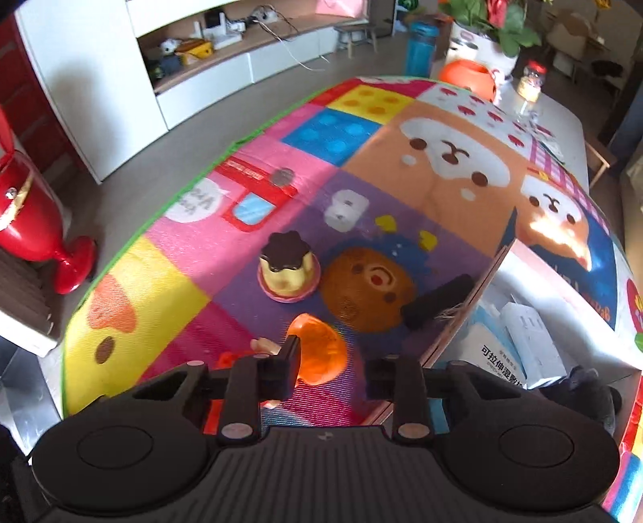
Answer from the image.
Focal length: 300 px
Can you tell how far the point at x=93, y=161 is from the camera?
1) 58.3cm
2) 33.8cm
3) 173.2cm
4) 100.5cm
4
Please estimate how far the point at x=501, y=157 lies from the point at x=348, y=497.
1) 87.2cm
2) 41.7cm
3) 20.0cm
2
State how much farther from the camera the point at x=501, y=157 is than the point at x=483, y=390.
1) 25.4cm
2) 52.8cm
1
